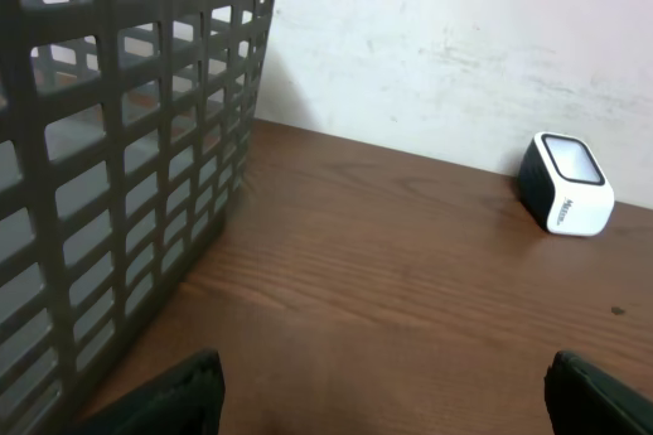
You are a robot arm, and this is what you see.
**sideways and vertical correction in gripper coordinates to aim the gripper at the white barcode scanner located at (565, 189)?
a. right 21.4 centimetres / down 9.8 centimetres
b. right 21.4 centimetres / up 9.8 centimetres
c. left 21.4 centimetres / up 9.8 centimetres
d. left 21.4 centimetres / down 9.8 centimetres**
a.

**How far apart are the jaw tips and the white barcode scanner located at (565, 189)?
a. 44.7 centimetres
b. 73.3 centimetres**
a.

